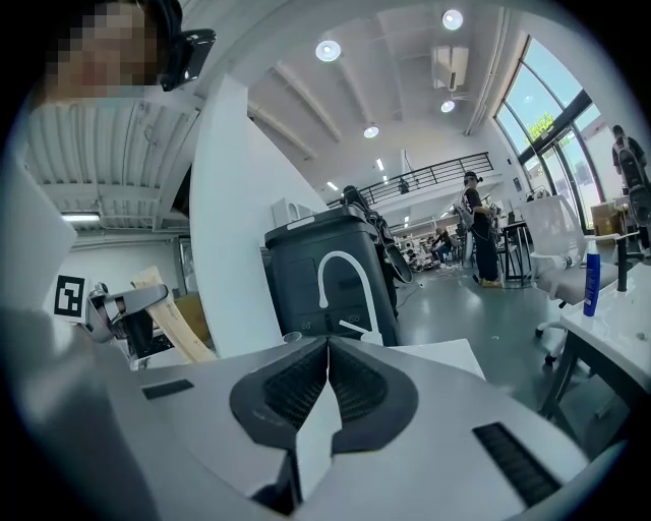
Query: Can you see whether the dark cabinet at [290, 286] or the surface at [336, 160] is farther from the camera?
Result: surface at [336, 160]
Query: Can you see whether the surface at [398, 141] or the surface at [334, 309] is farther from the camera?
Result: surface at [398, 141]
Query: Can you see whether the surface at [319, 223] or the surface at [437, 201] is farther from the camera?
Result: surface at [437, 201]
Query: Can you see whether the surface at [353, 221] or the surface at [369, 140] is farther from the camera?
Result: surface at [369, 140]
